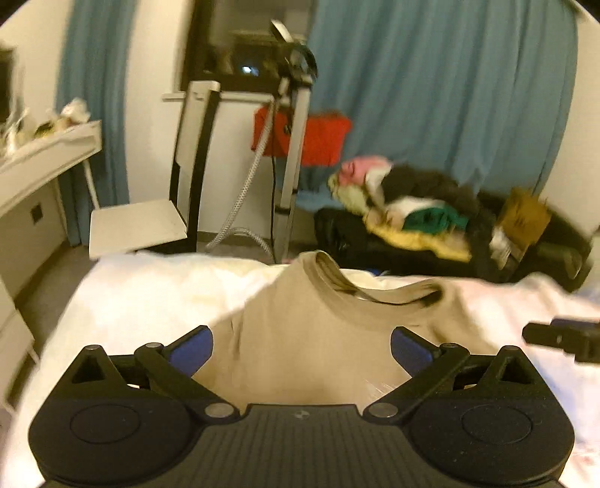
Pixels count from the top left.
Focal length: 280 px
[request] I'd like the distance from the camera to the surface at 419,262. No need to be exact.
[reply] 0.93 m
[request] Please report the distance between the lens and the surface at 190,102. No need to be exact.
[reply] 0.85 m
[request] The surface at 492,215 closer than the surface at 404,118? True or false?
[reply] true
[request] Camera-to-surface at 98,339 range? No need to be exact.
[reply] 0.22 m
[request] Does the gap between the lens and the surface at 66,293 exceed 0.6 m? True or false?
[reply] true
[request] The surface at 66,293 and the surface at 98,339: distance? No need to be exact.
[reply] 1.29 m
